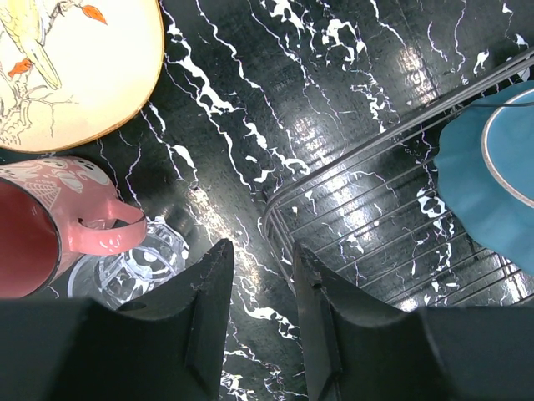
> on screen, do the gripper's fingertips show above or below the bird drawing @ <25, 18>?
Below
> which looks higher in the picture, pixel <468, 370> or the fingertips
The fingertips
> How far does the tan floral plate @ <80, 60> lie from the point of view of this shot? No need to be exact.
0.27 meters
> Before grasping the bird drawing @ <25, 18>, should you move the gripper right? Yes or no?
No
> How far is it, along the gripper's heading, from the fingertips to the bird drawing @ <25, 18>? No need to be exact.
0.20 meters
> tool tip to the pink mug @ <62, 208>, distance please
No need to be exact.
0.15 meters
